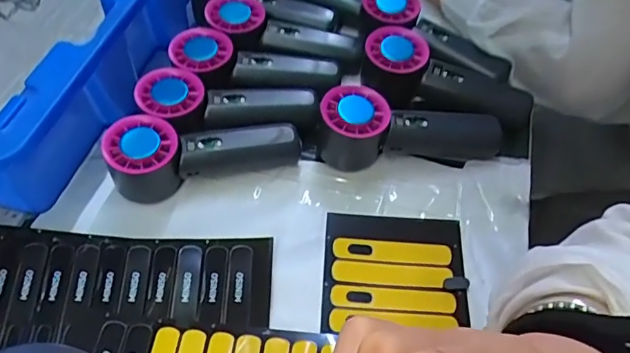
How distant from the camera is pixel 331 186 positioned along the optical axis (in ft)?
1.479

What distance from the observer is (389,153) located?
0.462 meters

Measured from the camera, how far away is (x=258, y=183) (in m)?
0.453

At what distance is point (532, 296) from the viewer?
0.282 meters

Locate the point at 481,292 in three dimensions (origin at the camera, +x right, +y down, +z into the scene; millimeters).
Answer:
(123, 86, 392)

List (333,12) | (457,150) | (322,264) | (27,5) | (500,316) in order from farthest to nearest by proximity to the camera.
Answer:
(27,5), (333,12), (457,150), (322,264), (500,316)

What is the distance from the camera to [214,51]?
48.1 cm

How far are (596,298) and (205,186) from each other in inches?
11.57

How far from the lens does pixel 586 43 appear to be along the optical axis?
0.462m

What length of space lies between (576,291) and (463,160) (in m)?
0.204

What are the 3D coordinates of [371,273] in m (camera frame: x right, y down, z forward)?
(0.043, 0.074, 0.403)

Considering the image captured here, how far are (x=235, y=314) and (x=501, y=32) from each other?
34.8 cm

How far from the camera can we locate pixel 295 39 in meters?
0.514

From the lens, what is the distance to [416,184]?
45.3cm

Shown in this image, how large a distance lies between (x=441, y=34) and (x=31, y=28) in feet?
1.439

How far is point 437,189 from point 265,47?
0.217 meters

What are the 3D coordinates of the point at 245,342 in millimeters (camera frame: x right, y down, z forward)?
(-48, 116, 369)

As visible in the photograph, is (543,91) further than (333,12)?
No

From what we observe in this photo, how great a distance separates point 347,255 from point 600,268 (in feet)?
0.608

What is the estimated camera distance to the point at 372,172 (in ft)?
1.506

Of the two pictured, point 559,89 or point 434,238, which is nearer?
point 434,238

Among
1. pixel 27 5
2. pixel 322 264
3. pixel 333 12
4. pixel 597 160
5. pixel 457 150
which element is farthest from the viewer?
pixel 597 160
